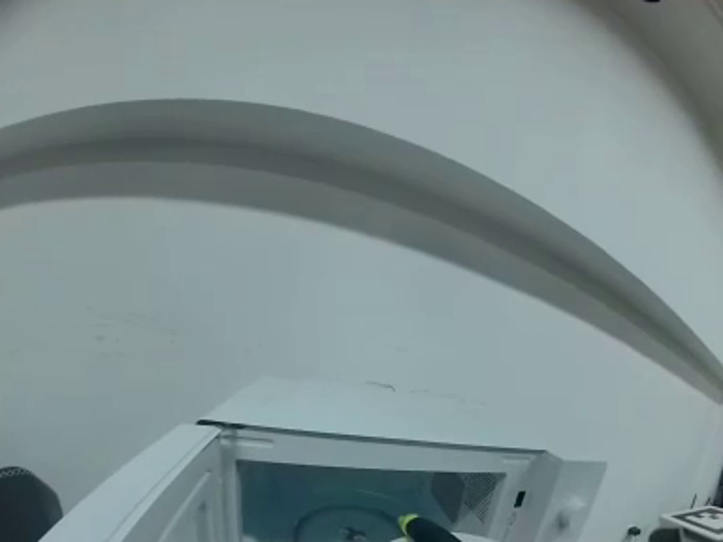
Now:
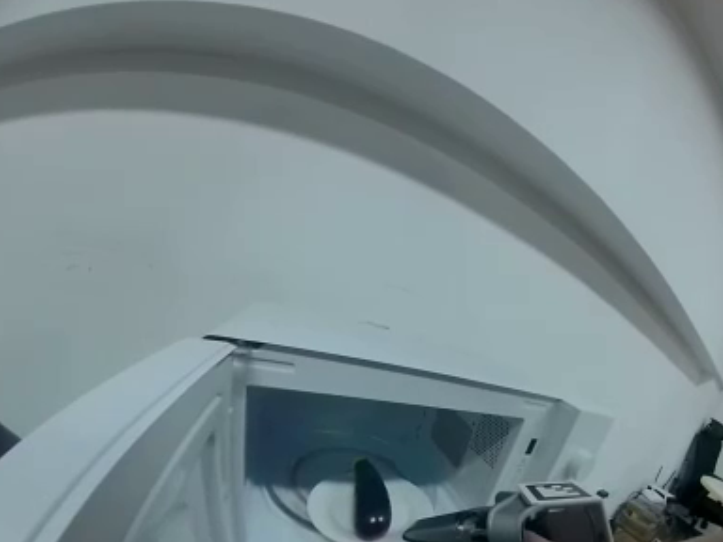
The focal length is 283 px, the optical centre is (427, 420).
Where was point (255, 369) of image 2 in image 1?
[241, 446]
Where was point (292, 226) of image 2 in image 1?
[295, 300]
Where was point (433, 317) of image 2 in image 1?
[435, 372]
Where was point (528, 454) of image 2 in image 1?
[517, 507]
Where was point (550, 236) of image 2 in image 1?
[543, 280]
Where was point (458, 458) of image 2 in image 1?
[454, 512]
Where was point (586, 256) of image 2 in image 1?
[583, 294]
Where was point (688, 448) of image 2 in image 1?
[720, 471]
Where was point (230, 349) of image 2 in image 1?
[217, 431]
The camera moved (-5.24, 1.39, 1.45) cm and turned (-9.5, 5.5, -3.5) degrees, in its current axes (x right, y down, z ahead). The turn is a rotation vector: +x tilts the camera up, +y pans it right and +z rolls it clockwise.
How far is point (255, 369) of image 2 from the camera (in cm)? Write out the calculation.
In image 1: (241, 446)
Lens distortion: too large to triangulate
Estimated depth ≈ 17.9 cm
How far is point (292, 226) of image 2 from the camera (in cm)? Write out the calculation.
In image 1: (295, 300)
Lens distortion: too large to triangulate
Estimated depth ≈ 46.1 cm
